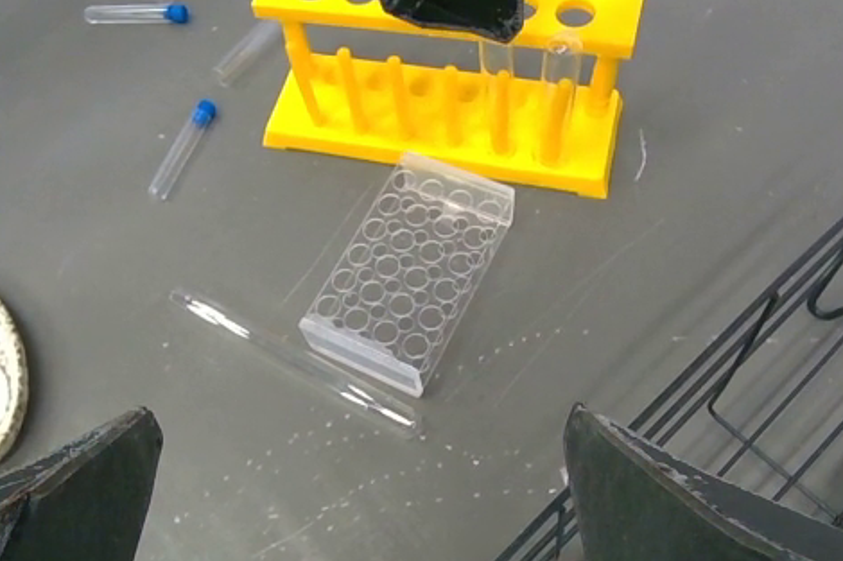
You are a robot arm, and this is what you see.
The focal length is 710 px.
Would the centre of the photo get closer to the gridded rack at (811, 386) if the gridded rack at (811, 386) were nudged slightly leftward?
Yes.
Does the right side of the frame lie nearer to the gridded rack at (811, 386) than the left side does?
Yes.
